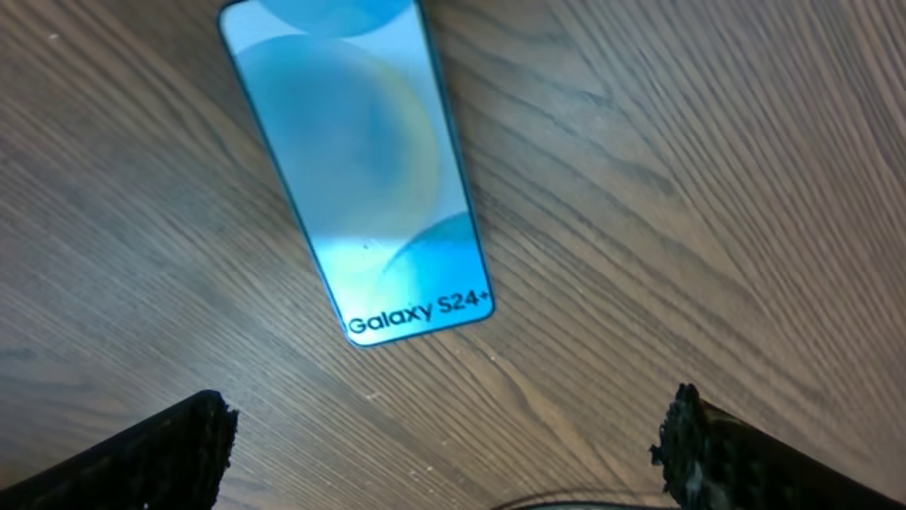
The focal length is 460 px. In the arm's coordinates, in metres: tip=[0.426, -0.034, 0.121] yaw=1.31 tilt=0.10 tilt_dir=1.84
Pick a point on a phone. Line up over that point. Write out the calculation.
Phone: at (334, 57)
Where the gripper would land: (428, 226)
Gap right in the image: about -0.035 m
Gap up in the image: about 0.069 m
Image right, in the arm's axes = (cos(yaw), sin(yaw)) = (cos(1.31), sin(1.31)) = (0.258, 0.966)
Image up, in the arm's axes = (-sin(yaw), cos(yaw)) = (-0.966, 0.258)
Move = gap right * image right + gap up * image up = -0.035 * (0.258, 0.966) + 0.069 * (-0.966, 0.258) = (-0.076, -0.016) m
Goal = tip + move = (0.426, -0.034) + (-0.076, -0.016) = (0.350, -0.050) m
Length of the move = sqrt((-0.076)^2 + (-0.016)^2) = 0.078 m
Lined up already (within 0.02 m)? 0.078 >= 0.02, so no
